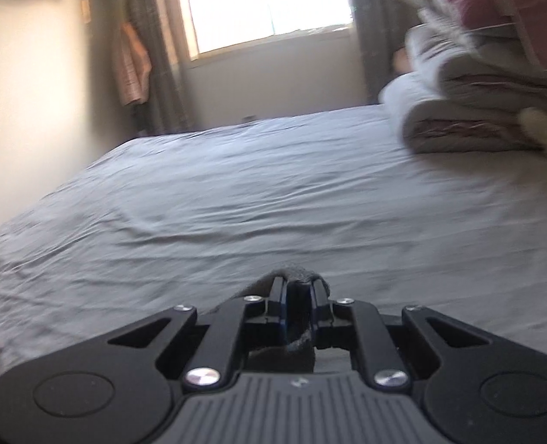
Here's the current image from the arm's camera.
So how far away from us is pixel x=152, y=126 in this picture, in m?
2.467 metres
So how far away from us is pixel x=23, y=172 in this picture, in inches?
58.7 inches
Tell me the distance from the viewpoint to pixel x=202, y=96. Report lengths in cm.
244.6 centimetres
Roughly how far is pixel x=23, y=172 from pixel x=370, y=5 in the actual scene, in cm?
252.7 centimetres
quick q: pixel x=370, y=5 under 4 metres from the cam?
Yes
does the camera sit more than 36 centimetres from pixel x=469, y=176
Yes
